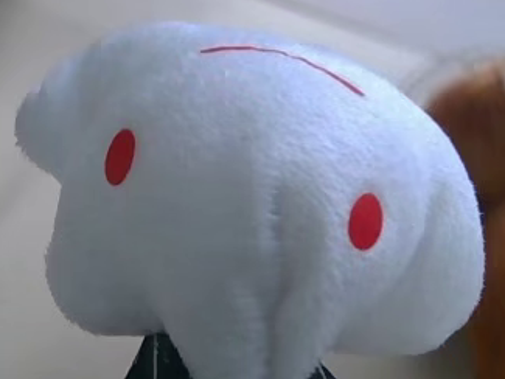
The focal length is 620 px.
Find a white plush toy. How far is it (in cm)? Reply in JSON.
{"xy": [266, 208], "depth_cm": 6.6}
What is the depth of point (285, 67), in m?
0.08
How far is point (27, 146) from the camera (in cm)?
11.5
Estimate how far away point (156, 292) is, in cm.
7.3
